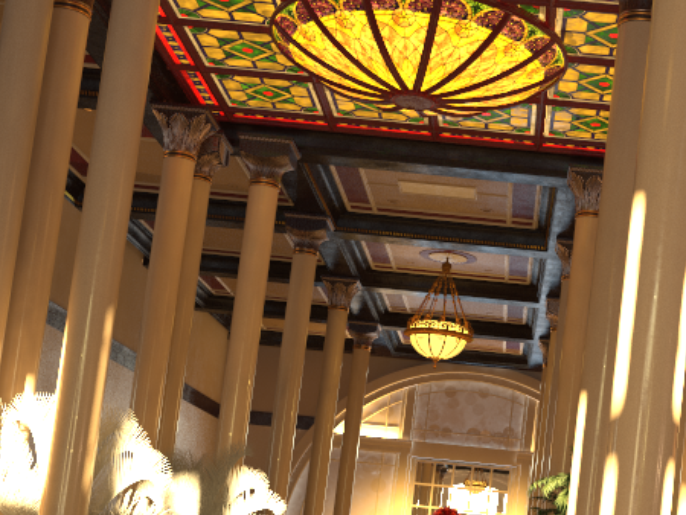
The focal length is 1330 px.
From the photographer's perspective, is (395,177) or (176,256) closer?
(176,256)

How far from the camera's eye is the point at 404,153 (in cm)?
1664

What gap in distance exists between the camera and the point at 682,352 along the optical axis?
6402 mm

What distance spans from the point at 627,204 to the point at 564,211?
7775mm

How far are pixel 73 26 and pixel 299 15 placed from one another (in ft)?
7.25

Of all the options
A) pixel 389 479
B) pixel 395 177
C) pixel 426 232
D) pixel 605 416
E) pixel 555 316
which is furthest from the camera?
pixel 389 479

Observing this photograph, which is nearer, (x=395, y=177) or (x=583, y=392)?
(x=583, y=392)

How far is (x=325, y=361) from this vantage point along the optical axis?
23395mm

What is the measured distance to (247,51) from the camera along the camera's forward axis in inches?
574

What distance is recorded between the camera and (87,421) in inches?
401

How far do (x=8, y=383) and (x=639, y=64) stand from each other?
5.61 meters

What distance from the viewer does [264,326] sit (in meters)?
31.4

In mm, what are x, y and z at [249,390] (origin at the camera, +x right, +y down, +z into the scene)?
(-1081, 1586, 15853)

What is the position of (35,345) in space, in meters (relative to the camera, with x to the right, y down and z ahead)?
(-2.49, 0.75, 11.27)

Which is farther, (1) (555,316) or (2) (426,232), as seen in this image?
(1) (555,316)

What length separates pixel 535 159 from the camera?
16.4m

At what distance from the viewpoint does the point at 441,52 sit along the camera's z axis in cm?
1274

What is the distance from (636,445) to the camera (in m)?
6.26

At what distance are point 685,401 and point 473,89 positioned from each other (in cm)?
418

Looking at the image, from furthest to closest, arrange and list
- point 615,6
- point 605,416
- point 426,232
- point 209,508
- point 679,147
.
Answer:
point 426,232, point 209,508, point 615,6, point 605,416, point 679,147

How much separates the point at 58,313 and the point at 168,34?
24.0 ft

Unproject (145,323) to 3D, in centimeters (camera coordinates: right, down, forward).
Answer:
(-218, 77, 1526)

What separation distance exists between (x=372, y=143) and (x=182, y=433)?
13.4 meters
